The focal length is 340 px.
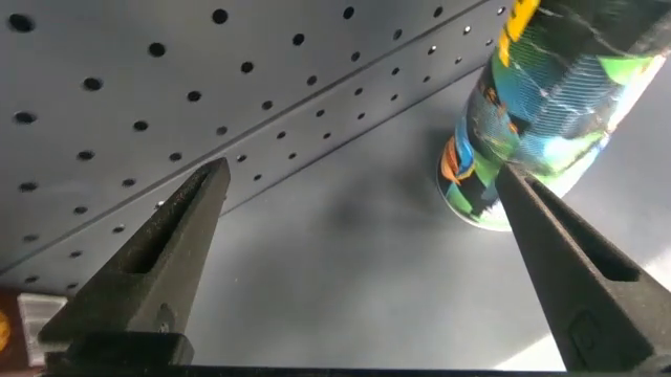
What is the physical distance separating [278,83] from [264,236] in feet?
0.289

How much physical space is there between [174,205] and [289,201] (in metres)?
0.112

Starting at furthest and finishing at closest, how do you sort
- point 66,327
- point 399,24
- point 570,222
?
point 399,24 → point 570,222 → point 66,327

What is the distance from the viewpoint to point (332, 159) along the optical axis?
0.216 metres

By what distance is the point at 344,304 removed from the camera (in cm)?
18.2

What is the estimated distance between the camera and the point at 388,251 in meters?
0.191

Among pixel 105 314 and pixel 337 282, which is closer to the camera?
pixel 105 314

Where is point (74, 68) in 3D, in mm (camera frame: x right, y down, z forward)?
(-84, -39, 112)

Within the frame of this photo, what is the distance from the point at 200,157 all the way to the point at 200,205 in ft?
0.263

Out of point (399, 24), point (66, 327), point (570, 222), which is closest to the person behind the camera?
point (66, 327)

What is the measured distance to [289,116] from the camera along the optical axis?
18.0cm

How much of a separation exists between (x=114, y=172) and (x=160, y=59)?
0.060m

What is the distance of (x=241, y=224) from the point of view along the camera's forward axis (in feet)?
0.677

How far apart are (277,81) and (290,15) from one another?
0.031 meters

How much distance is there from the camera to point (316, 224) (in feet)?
0.661

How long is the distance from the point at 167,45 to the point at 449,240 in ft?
0.524

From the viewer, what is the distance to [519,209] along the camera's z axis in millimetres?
110

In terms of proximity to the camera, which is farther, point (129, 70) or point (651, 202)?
point (651, 202)

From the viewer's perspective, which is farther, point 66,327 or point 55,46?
point 55,46

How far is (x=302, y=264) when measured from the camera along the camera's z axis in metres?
0.193

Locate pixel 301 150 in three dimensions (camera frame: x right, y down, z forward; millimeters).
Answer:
(-20, -24, 208)

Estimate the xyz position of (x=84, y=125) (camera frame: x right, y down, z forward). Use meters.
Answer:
(-0.094, -0.024, 0.129)

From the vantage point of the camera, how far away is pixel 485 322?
17.2 cm
